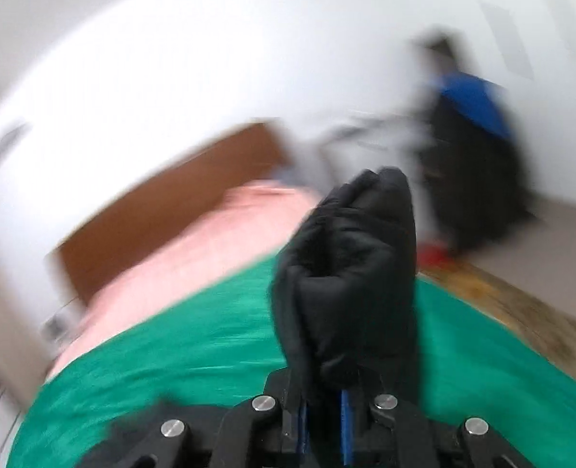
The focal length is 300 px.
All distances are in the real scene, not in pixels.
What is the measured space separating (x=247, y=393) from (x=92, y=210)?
1.87 meters

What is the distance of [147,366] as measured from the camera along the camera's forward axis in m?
0.70

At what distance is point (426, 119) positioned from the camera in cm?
120.7

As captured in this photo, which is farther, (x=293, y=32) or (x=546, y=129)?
(x=293, y=32)

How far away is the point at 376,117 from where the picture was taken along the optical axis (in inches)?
70.23

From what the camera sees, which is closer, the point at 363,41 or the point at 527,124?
the point at 527,124

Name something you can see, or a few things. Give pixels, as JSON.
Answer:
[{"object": "bunched black jacket cuff", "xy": [351, 284]}]

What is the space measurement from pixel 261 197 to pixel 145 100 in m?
1.05

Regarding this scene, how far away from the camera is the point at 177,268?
1427 millimetres

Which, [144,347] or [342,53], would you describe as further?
[342,53]

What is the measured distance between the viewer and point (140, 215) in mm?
1726

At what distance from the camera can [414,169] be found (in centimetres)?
151.1

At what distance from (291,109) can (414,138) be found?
796 mm

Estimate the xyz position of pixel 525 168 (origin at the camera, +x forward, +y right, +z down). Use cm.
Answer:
(113.8, 120.0, -38.2)

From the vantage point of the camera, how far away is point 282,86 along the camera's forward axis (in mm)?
1753

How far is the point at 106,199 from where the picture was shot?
1.74 meters

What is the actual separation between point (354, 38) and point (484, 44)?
2.885 ft

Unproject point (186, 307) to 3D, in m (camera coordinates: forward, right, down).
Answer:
(0.992, -0.367, 0.253)
